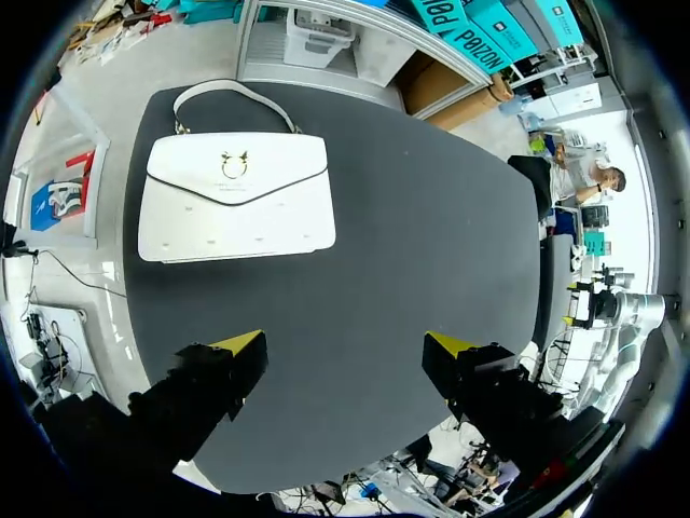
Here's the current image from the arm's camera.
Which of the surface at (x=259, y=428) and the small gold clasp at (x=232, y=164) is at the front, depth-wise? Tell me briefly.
The closer one is the small gold clasp at (x=232, y=164).
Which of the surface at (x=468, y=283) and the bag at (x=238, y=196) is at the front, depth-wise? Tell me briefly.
The closer one is the bag at (x=238, y=196).
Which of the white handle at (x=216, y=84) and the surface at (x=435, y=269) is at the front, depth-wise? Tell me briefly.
The closer one is the white handle at (x=216, y=84).
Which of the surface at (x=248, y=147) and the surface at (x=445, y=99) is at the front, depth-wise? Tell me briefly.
The closer one is the surface at (x=248, y=147).
